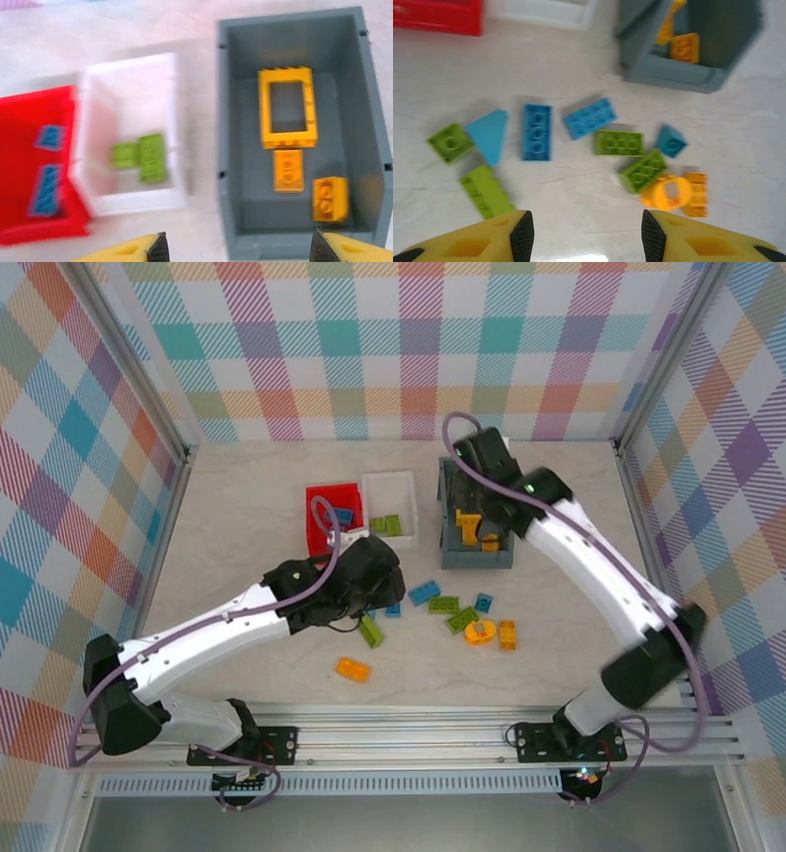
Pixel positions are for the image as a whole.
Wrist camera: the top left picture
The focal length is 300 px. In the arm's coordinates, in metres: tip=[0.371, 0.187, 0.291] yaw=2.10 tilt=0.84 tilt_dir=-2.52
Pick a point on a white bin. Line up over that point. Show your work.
White bin: at (130, 200)
Spot straight below the gripper: (262, 253)
Gap right in the image ≈ -0.150 m
Gap up in the image ≈ 0.059 m
Image right, in the arm's axes = (cos(yaw), sin(yaw)) = (cos(2.10), sin(2.10)) = (-0.505, 0.863)
Image up, in the arm's axes = (-sin(yaw), cos(yaw)) = (-0.863, -0.505)
Move = gap right × image right + gap up × image up = -0.150 × (-0.505, 0.863) + 0.059 × (-0.863, -0.505) = (0.025, -0.159) m
Target = tip + move = (0.371, 0.187) + (0.025, -0.159) = (0.396, 0.028) m
Length of the move = √(0.025² + (-0.159)²) = 0.161 m
Lined up before the move (within 0.02 m)? 0.161 ≥ 0.02, so no
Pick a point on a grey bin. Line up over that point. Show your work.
Grey bin: at (227, 142)
Spot straight below the gripper: (262, 253)
Gap right in the image ≈ -0.026 m
Gap up in the image ≈ 0.096 m
Image right, in the arm's axes = (cos(yaw), sin(yaw)) = (cos(2.10), sin(2.10)) = (-0.505, 0.863)
Image up, in the arm's axes = (-sin(yaw), cos(yaw)) = (-0.863, -0.505)
Move = gap right × image right + gap up × image up = -0.026 × (-0.505, 0.863) + 0.096 × (-0.863, -0.505) = (-0.070, -0.071) m
Target = tip + move = (0.371, 0.187) + (-0.070, -0.071) = (0.301, 0.116) m
Length of the move = √((-0.070)² + (-0.071)²) = 0.100 m
Lined up before the move (within 0.02 m)? 0.100 ≥ 0.02, so no
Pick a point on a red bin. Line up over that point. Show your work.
Red bin: at (38, 230)
Spot straight below the gripper: (262, 253)
Gap right in the image ≈ -0.260 m
Gap up in the image ≈ 0.026 m
Image right, in the arm's axes = (cos(yaw), sin(yaw)) = (cos(2.10), sin(2.10)) = (-0.505, 0.863)
Image up, in the arm's axes = (-sin(yaw), cos(yaw)) = (-0.863, -0.505)
Move = gap right × image right + gap up × image up = -0.260 × (-0.505, 0.863) + 0.026 × (-0.863, -0.505) = (0.109, -0.238) m
Target = tip + move = (0.371, 0.187) + (0.109, -0.238) = (0.480, -0.051) m
Length of the move = √(0.109² + (-0.238)²) = 0.262 m
Lined up before the move (within 0.02 m)? 0.262 ≥ 0.02, so no
